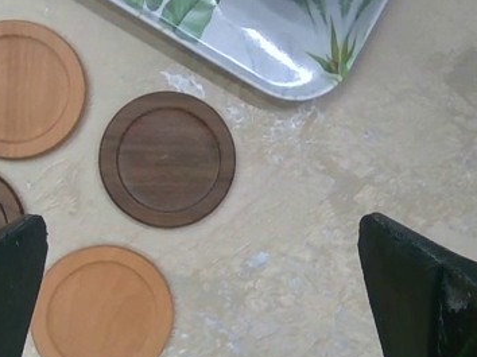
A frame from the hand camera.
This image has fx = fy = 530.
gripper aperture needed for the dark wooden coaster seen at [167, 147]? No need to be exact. About 0.09 metres across.
